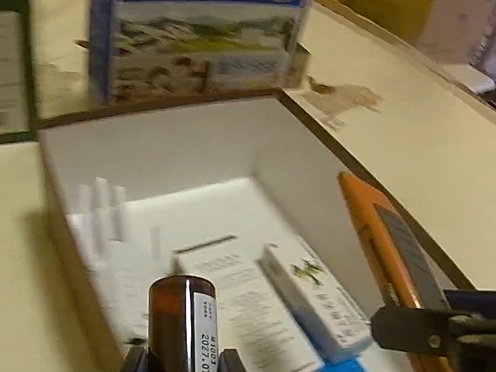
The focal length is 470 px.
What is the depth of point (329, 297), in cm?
37.4
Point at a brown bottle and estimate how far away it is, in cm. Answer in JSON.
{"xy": [183, 303], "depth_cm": 14.8}
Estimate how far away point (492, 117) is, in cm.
79.8
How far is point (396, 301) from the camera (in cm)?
18.9
